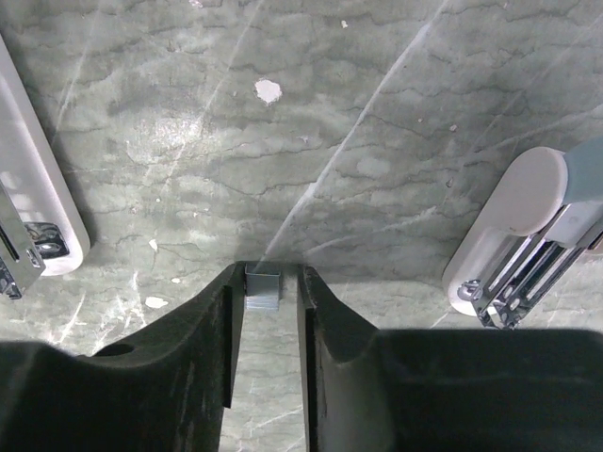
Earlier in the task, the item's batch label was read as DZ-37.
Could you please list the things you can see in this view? I can see two stapler-like objects, a small shiny silver block, black gripper fingers and a grey marble-patterned surface.
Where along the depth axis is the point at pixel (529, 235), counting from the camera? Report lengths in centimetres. Around 12.1 cm.
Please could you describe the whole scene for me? A grey surface with a marble pattern, pale streaks and a few white chipped spots fills the view. Two black gripper fingers reach in from the bottom, with a small shiny silver block between their tips. Pale objects with metal parts, which look like staplers, are partly visible at the left and right edges.
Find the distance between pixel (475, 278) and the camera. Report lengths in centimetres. Around 14.2 cm.
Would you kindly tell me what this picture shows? The picture shows a black gripper with its two fingers on either side of a small silver block on a grey marble-patterned surface, with a stapler-like object partly in view at each side.
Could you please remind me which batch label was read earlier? The batch label was DZ-37.
